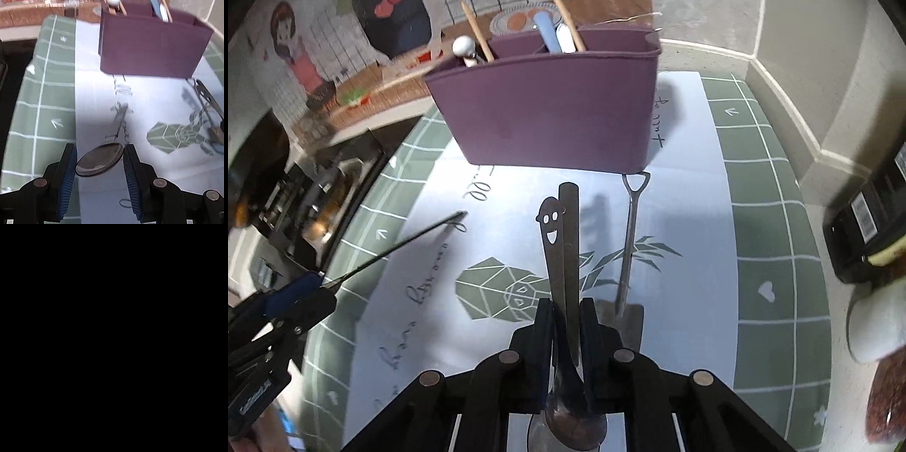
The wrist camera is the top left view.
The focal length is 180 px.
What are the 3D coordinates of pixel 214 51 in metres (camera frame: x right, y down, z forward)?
(0.266, -0.148, 0.386)

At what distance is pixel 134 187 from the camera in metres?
0.09

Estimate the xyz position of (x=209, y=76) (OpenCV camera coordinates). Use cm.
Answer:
(21.2, -7.4, 34.4)

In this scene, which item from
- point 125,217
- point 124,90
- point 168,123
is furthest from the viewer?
point 124,90

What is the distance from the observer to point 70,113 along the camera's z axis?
0.772 ft

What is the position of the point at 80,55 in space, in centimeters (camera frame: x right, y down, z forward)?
(-5.8, -10.5, 31.5)

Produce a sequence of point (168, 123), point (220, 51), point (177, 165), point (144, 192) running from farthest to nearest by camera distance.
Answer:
point (220, 51) → point (168, 123) → point (177, 165) → point (144, 192)

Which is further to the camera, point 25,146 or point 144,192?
point 25,146

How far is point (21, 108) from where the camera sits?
21.0cm

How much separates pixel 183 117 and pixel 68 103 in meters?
0.17

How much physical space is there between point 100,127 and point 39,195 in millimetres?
166

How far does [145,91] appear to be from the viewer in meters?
0.29

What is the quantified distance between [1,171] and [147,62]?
26.2 cm

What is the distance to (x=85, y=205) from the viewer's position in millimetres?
165

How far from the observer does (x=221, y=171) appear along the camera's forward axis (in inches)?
8.39

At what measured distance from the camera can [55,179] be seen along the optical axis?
0.08 metres

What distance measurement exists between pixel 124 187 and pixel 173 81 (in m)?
0.21

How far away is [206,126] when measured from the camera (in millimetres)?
261

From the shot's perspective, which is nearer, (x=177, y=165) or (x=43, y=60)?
(x=177, y=165)

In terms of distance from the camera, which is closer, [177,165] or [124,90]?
[177,165]

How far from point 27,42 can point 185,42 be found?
0.990ft

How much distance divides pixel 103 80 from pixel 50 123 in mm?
113

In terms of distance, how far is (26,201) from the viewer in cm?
6.2
